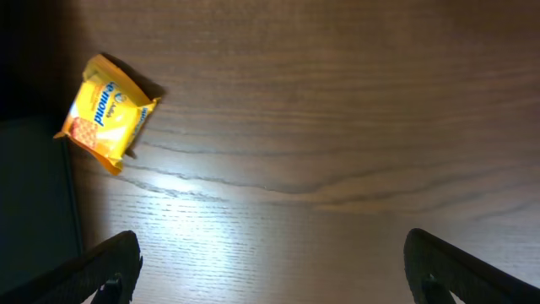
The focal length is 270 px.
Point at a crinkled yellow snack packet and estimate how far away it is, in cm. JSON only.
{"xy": [113, 106], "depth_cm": 21.4}
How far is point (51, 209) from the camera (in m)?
0.238
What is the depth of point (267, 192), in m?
0.254
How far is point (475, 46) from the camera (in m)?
0.209
